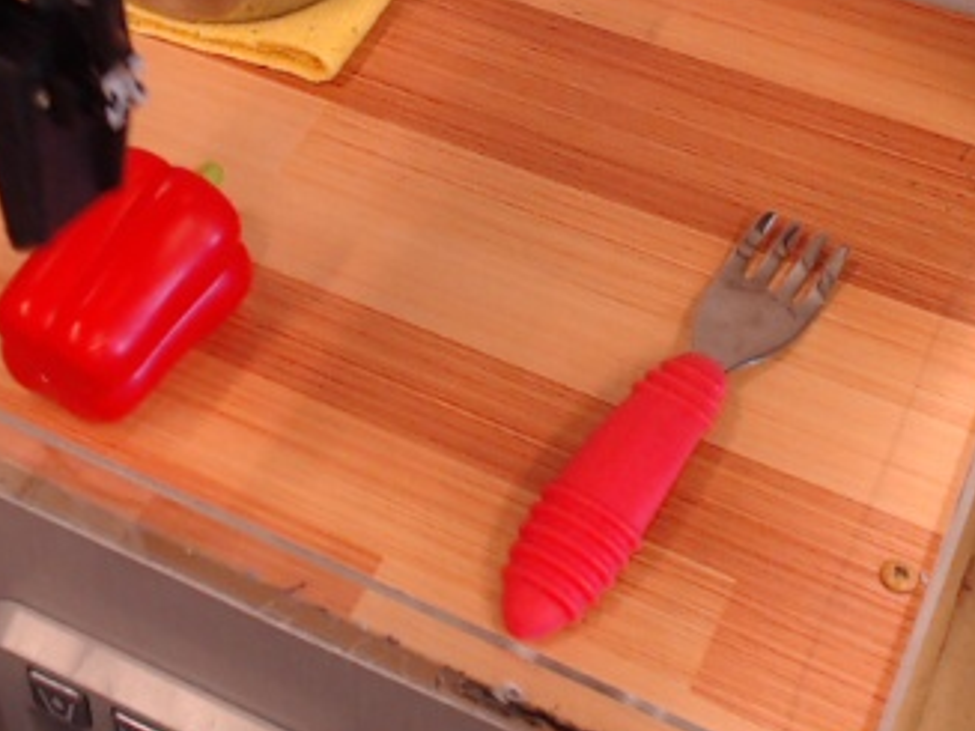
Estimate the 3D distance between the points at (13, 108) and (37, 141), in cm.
0.8
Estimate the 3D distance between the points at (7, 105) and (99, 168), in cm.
3.9
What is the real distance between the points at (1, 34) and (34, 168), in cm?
2.6
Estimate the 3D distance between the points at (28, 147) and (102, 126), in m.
0.03
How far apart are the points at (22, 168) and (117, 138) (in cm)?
2.5
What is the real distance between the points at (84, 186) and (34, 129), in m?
0.03
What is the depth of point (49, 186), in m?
0.34
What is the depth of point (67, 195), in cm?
35.1
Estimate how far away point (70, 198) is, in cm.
35.2
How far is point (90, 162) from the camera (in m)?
0.35
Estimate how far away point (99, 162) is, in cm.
35.6
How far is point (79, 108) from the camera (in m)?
0.33
